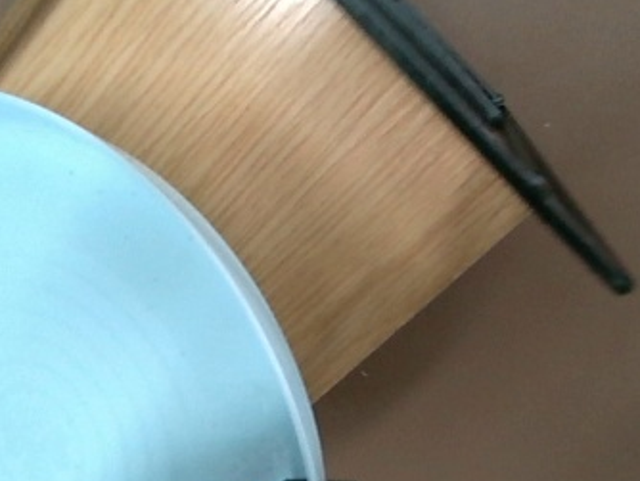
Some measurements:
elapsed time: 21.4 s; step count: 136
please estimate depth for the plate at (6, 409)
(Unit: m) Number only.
0.209
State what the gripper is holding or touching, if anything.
No gripper fingers can be clearly made out, so nothing can be seen being held.
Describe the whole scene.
A round, light blue plate-like object fills the lower left, overlapping a board or surface with light wood grain. A long, dark, narrow object lies along the wood's edge at the upper right. The surface around them is plain brown.
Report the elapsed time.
The elapsed time is 21.4 s.
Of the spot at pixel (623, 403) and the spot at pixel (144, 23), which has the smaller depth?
spot at pixel (144, 23)
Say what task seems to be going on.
The task isn't clear from this view, though it may involve the light blue plate-like object or the dark, narrow object.
